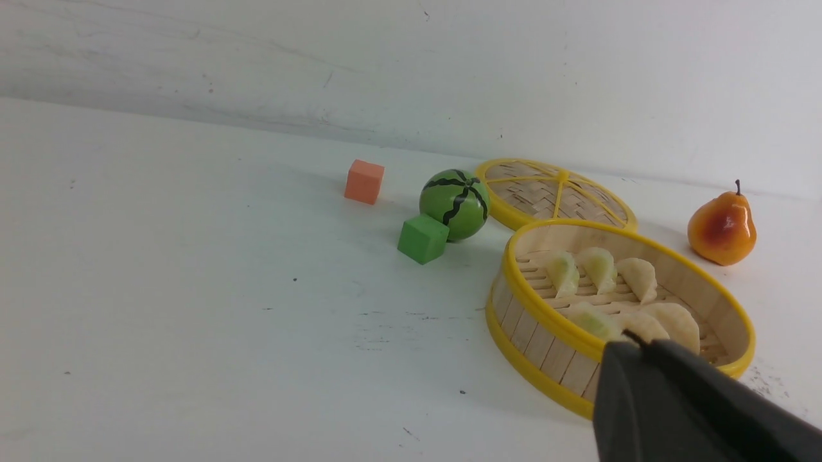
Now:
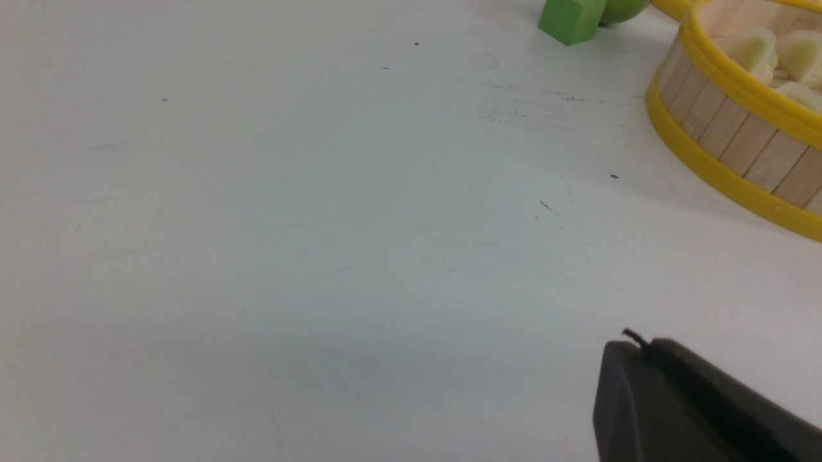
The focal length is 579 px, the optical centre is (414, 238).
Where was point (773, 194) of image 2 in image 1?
[582, 397]
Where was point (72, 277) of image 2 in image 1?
out of view
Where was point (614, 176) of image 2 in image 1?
[462, 391]
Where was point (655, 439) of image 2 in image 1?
on the gripper
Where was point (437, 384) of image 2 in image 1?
out of view
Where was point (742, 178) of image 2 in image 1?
[559, 384]
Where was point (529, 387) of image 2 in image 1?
out of view
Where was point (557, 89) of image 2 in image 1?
[415, 310]
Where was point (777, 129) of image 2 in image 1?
[574, 350]
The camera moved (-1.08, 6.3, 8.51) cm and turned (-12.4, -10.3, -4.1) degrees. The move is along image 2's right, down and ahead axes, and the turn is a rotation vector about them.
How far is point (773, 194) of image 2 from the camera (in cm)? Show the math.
Match in image 1: (582, 397)
Lens distortion: small
With the camera's turn undone = (582, 397) rotated by (12.4, 10.3, 4.1) degrees = (685, 290)
Shift in y = 290 - 194 = 96 px
Pixels from centre = 290 - 238 = 52 px
Depth = (focal length · move down - pixels from centre · move ahead) / shift = (579 · 6.3 - 52 · 8.51) / 96 = (3647.7 - 442.52) / 96 = 3205.18 / 96 = 33.4 cm
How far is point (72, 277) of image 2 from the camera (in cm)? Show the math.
Match in image 1: out of view, so can't triangulate
Depth ≈ 22.5 cm
